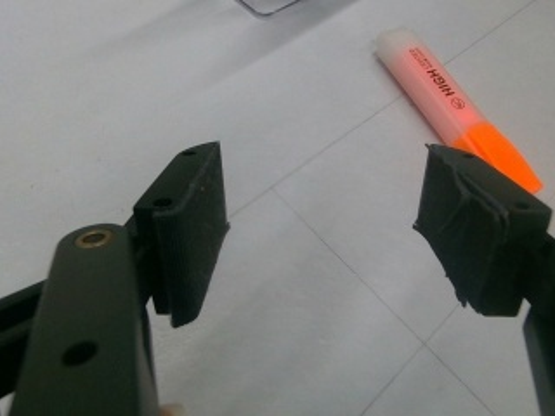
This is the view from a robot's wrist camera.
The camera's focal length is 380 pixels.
<question>Which is nearer in depth, pixel (25, 248) or pixel (26, 146)?</question>
<answer>pixel (25, 248)</answer>
<question>Is the camera more than 88 mm away from pixel (137, 174)?</question>
<answer>yes</answer>
<question>How much more distant from the viewpoint is pixel (548, 129) than pixel (233, 311)? [mm] Just the number.</question>
<answer>49</answer>
<question>Is pixel (418, 118) or is pixel (210, 18) the farther one from the camera?</question>
<answer>pixel (210, 18)</answer>
